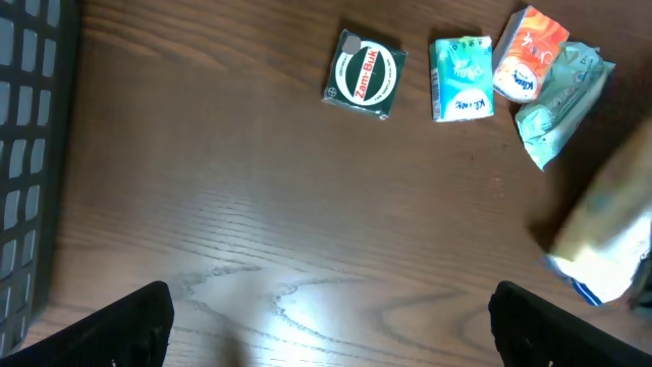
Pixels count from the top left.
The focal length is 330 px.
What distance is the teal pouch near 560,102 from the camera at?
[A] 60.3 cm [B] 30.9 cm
B
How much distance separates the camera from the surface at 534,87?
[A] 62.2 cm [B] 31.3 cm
B
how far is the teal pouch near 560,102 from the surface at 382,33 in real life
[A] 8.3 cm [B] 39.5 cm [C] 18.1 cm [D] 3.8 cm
C
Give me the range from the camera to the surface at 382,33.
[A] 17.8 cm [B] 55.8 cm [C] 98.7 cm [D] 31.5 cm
D
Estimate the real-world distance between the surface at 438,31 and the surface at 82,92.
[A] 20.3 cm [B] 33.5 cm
B
